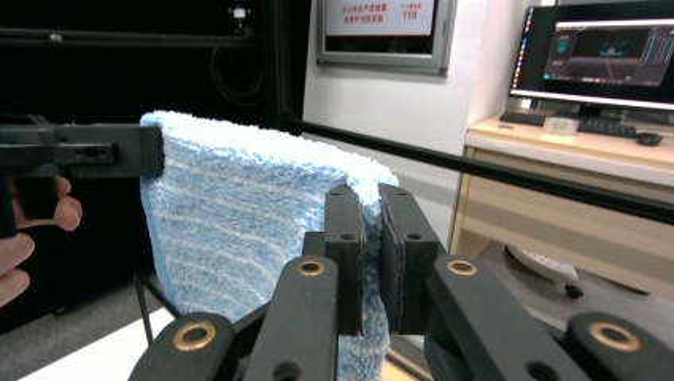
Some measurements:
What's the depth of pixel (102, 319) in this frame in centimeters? 130.4cm
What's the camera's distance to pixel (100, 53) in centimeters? 104.2cm
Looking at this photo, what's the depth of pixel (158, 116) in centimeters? 16.5cm
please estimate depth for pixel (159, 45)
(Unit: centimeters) 105.5cm
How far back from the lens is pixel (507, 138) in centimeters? 116.5cm
